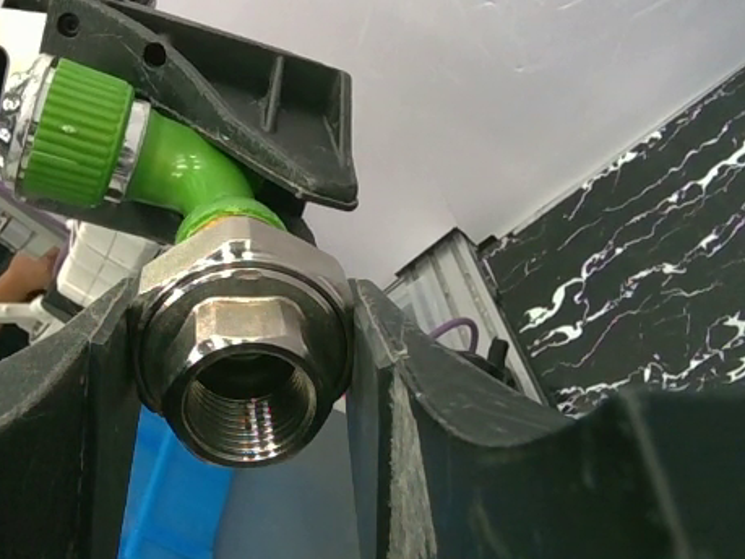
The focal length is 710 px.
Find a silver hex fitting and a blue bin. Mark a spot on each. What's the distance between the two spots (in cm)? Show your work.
Silver hex fitting: at (244, 294), depth ≈ 11.9 cm
Blue bin: at (177, 488), depth ≈ 80.4 cm
Difference in the image plane ≈ 32.2 cm
Depth difference = 80.4 - 11.9 = 68.5 cm
Distance = √(difference in the image plane² + depth difference²) = √(32.2² + 68.5²) = 75.7 cm
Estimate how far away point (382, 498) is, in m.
0.098
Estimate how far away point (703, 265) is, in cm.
58.7
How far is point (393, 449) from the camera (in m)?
0.089
